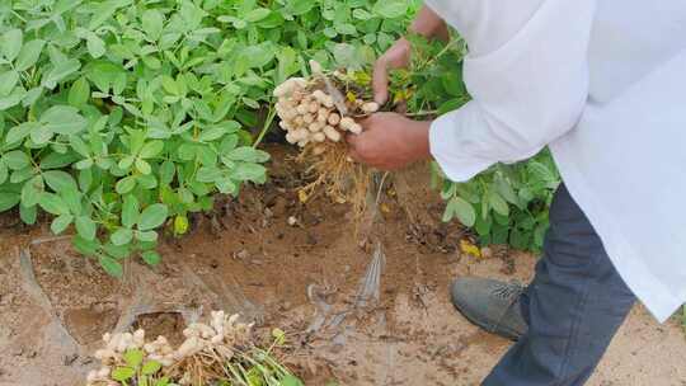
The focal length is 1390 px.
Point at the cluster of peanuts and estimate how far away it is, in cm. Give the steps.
Location: (314, 114)
Edge pixels: (277, 103), (361, 128)
Size in pixels = sqrt((361 - 277)^2 + (128 - 103)^2) = 88 px
Actual size: about 14.0 cm
Depth = focal length * actual size / size in pixels = 1390 * 14.0 / 88 = 221.1 cm
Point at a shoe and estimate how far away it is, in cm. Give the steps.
Location: (490, 305)
Edge pixels: (452, 283), (527, 328)
Size in pixels = sqrt((527 - 452)^2 + (328 - 283)^2) = 87 px
Actual size: about 16.4 cm
Depth = focal length * actual size / size in pixels = 1390 * 16.4 / 87 = 262.0 cm
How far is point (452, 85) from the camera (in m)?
2.328
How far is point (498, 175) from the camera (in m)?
2.511
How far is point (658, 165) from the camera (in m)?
1.865
